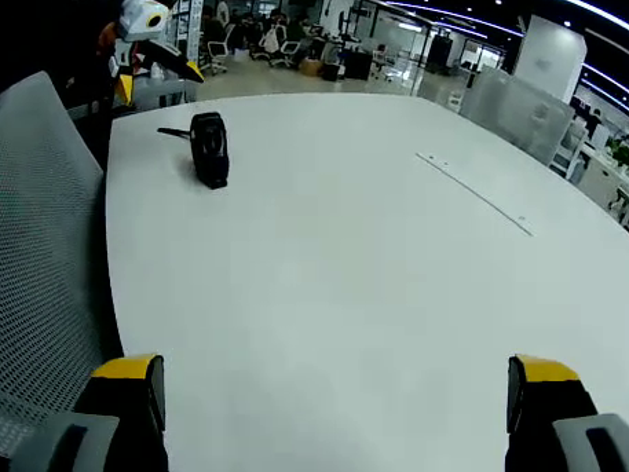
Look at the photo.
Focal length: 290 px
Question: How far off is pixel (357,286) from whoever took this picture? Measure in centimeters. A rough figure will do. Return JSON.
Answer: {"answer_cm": 30}

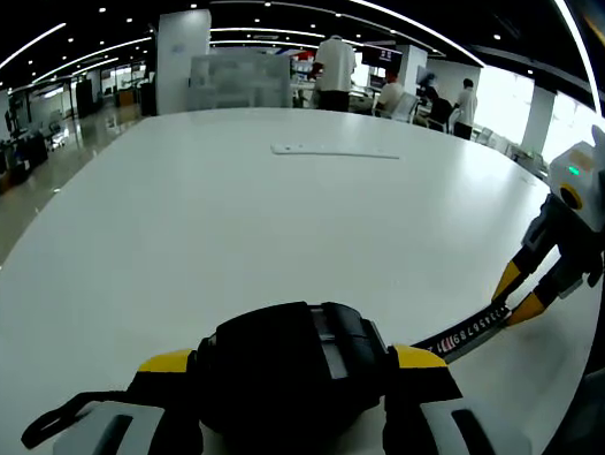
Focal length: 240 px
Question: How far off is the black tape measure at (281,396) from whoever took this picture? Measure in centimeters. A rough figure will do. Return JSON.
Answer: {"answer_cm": 6}

